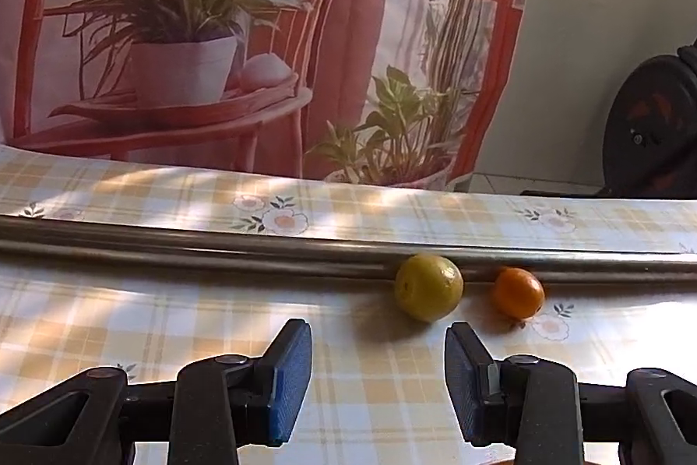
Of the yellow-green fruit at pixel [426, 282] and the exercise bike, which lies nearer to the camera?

yellow-green fruit

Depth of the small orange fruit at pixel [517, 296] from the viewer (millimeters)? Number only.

412

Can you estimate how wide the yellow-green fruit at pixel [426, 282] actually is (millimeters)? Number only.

47

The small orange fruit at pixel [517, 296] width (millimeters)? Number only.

39

